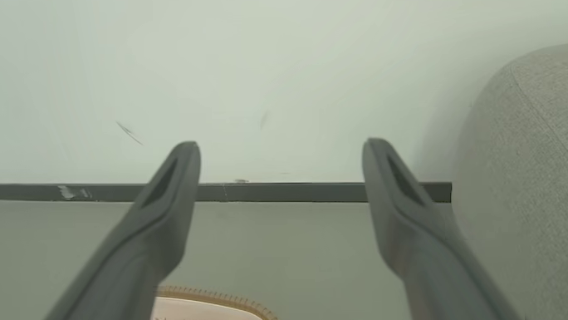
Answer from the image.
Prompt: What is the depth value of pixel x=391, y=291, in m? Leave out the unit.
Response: 0.61

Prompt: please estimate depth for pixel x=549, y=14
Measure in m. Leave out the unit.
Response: 0.51

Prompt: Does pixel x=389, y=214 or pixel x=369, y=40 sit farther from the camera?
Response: pixel x=369, y=40

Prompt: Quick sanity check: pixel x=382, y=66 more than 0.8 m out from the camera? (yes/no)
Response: no

